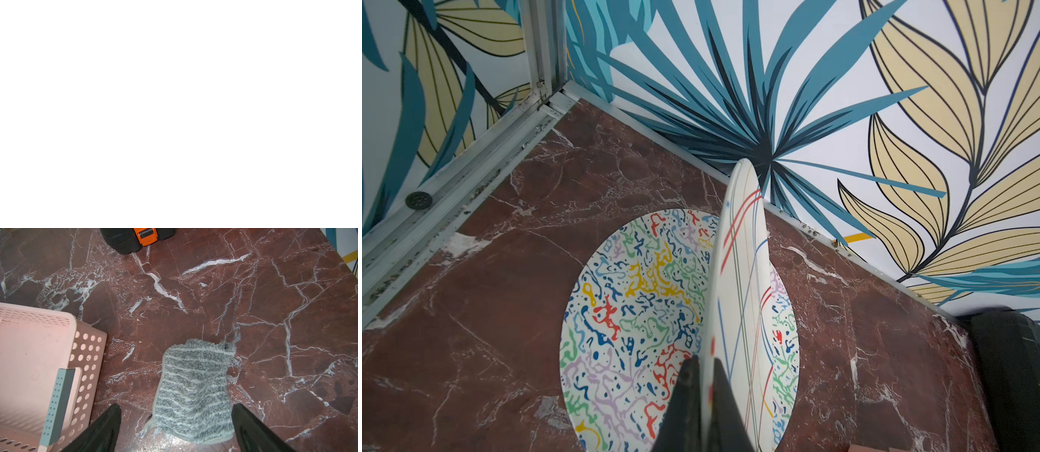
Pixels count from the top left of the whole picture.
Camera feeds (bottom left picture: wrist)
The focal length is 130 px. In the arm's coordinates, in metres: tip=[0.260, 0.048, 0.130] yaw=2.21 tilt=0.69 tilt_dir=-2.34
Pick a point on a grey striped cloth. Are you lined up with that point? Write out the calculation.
Grey striped cloth: pixel (193, 392)
Spot straight below the gripper: (184, 391)
Error right in the image ≈ 0.013 m
Error up in the image ≈ 0.000 m
Image right, in the arm's axes = (cos(yaw), sin(yaw)) = (cos(2.21), sin(2.21)) = (-0.597, 0.803)
Image up, in the arm's axes = (-sin(yaw), cos(yaw)) = (-0.803, -0.597)
Move = error right × image right + error up × image up = 0.013 × (-0.597, 0.803) + 0.000 × (-0.803, -0.597) = (-0.008, 0.010) m
Target = tip + move = (0.260, 0.048) + (-0.008, 0.010) = (0.252, 0.058) m
Distance to move = √((-0.008)² + 0.010²) = 0.013 m
Lined up (within 0.02 m)? 0.013 < 0.02, so yes
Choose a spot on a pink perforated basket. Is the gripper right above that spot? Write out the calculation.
Pink perforated basket: pixel (87, 354)
Spot straight below the gripper: (184, 391)
Error right in the image ≈ -0.146 m
Error up in the image ≈ 0.047 m
Image right, in the arm's axes = (cos(yaw), sin(yaw)) = (cos(2.21), sin(2.21)) = (-0.597, 0.803)
Image up, in the arm's axes = (-sin(yaw), cos(yaw)) = (-0.803, -0.597)
Move = error right × image right + error up × image up = -0.146 × (-0.597, 0.803) + 0.047 × (-0.803, -0.597) = (0.049, -0.145) m
Target = tip + move = (0.260, 0.048) + (0.049, -0.145) = (0.309, -0.097) m
Distance to move = √(0.049² + (-0.145)²) = 0.153 m
Lined up (within 0.02 m)? 0.153 ≥ 0.02, so no
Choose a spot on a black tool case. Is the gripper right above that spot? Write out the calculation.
Black tool case: pixel (126, 239)
Spot straight below the gripper: (184, 391)
Error right in the image ≈ -0.101 m
Error up in the image ≈ 0.237 m
Image right, in the arm's axes = (cos(yaw), sin(yaw)) = (cos(2.21), sin(2.21)) = (-0.597, 0.803)
Image up, in the arm's axes = (-sin(yaw), cos(yaw)) = (-0.803, -0.597)
Move = error right × image right + error up × image up = -0.101 × (-0.597, 0.803) + 0.237 × (-0.803, -0.597) = (-0.130, -0.223) m
Target = tip + move = (0.260, 0.048) + (-0.130, -0.223) = (0.130, -0.175) m
Distance to move = √((-0.130)² + (-0.223)²) = 0.258 m
Lined up (within 0.02 m)? 0.258 ≥ 0.02, so no
